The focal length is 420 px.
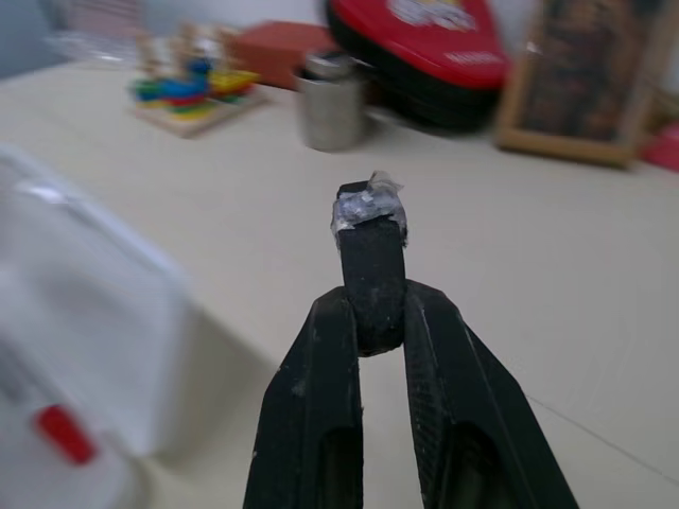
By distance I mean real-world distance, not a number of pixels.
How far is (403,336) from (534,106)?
433 mm

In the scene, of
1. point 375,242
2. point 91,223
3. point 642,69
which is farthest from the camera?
point 642,69

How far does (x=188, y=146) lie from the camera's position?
46.2cm

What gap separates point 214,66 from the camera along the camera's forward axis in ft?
1.667

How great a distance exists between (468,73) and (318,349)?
0.437 meters

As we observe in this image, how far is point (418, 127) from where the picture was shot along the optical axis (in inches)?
19.67

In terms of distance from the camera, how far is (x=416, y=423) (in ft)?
0.251

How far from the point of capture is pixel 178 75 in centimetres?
46.9

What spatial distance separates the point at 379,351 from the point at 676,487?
0.700 feet

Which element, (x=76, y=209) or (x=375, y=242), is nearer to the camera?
(x=375, y=242)

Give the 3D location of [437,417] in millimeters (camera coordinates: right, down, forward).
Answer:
(16, 24, 63)

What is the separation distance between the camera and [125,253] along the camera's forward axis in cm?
18.4

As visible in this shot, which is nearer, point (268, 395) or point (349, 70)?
point (268, 395)

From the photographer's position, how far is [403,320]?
0.088 m

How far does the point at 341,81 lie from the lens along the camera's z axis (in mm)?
404

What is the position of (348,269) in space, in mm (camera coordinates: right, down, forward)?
(3, 3, 93)

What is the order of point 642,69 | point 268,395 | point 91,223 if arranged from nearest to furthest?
point 268,395 < point 91,223 < point 642,69

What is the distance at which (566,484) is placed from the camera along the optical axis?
54mm

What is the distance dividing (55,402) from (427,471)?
0.228 meters

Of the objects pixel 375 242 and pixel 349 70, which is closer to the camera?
pixel 375 242

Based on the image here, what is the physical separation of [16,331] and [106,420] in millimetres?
101

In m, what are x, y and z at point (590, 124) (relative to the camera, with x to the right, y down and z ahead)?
(0.266, -0.137, 0.426)
